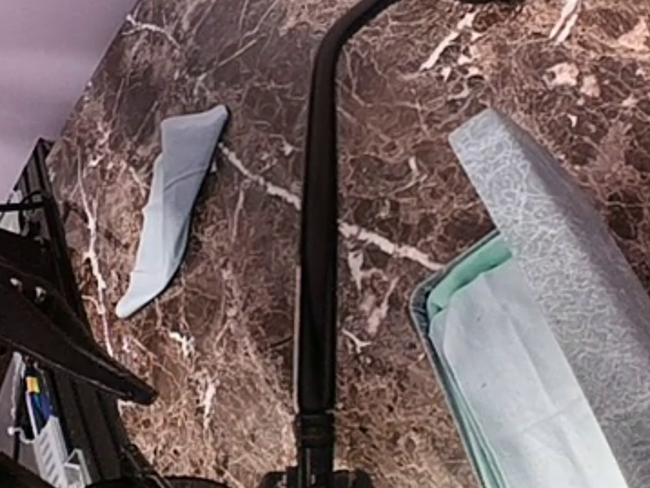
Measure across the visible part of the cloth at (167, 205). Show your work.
Physical span ≈ 14.8 cm
Opposite edges: (132, 315), (196, 114)
Span in pixels = √((196 − 132)² + (315 − 114)²) = 211 px
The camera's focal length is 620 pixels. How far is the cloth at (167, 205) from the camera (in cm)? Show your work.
Distance = focal length × physical span / span in pixels = 620 × 14.8 / 211 = 43.5 cm
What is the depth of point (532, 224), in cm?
14.7
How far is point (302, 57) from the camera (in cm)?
38.5
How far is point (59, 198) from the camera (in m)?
0.60
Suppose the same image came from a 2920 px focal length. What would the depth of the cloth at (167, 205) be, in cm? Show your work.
Distance = focal length × physical span / span in pixels = 2920 × 14.8 / 211 = 204.8 cm
